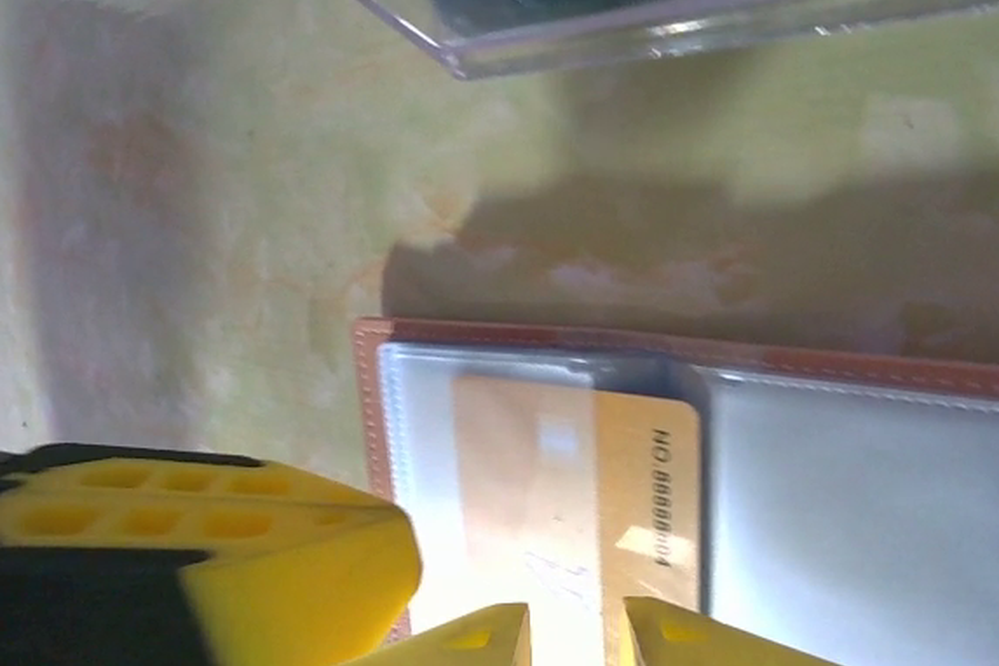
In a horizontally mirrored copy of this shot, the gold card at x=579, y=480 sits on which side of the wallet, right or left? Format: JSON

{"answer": "right"}

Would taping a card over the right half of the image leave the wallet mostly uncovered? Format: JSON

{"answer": "no"}

